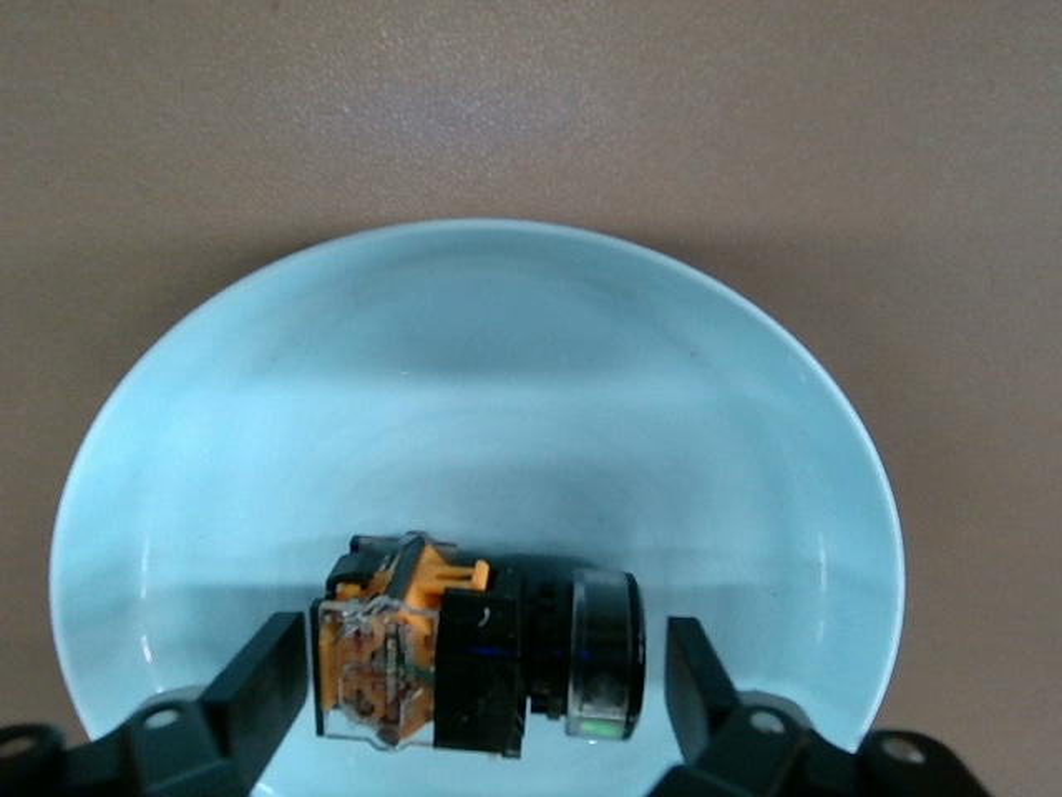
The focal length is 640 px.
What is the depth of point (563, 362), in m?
0.138
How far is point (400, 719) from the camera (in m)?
0.132
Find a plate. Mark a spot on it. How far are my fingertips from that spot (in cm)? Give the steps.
Where the fingertips would meet: at (492, 635), depth ≈ 16.4 cm
Plate: at (506, 386), depth ≈ 13.9 cm
Forward = object depth - fingertip depth = 13.9 - 16.4 = -2.5 cm
Right of the fingertips ≈ 0.5 cm
Down from the fingertips ≈ -6.3 cm
Straight-line distance = √(forward² + right² + down²) = √((-2.5)² + 0.5² + (-6.3)²) = 6.8 cm
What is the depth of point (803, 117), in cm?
12.7
